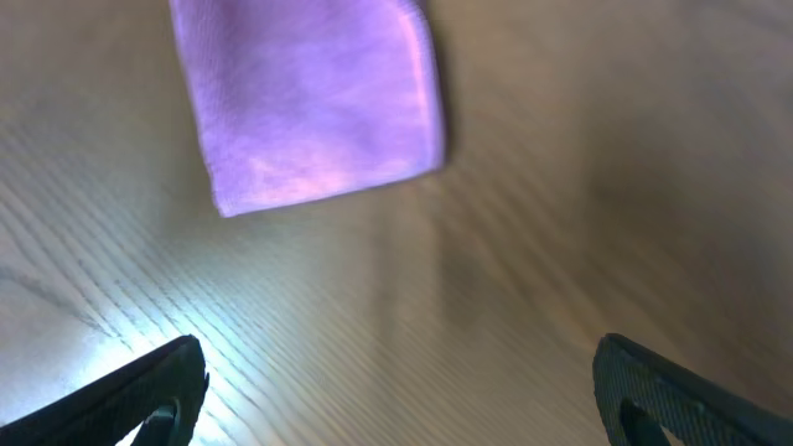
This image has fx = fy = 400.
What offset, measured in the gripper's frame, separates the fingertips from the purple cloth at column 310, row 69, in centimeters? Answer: 4.9 cm left, 5.5 cm up, 17.5 cm forward
